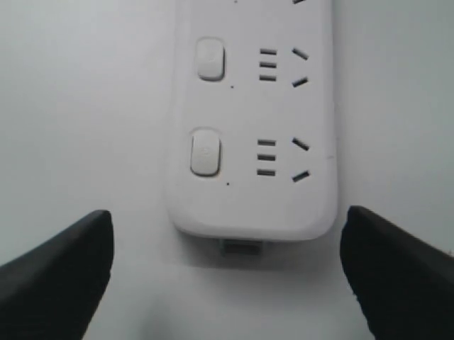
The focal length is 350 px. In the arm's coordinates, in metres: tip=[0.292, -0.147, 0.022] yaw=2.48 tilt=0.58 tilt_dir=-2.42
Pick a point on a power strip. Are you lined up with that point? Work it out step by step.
Power strip: pixel (252, 173)
Where the gripper would land: (223, 244)
Error right in the picture ≈ 0.011 m
Error up in the picture ≈ 0.027 m
Picture right, in the arm's axes = (cos(yaw), sin(yaw)) = (cos(2.48), sin(2.48)) = (-0.789, 0.614)
Picture up, in the arm's axes = (-sin(yaw), cos(yaw)) = (-0.614, -0.789)
Move = error right · picture right + error up · picture up = 0.011 · (-0.789, 0.614) + 0.027 · (-0.614, -0.789) = (-0.025, -0.015) m
Goal = tip + move = (0.292, -0.147) + (-0.025, -0.015) = (0.267, -0.162) m
Distance to move = √((-0.025)² + (-0.015)²) = 0.029 m
Lined up (within 0.02 m)? 0.029 ≥ 0.02, so no
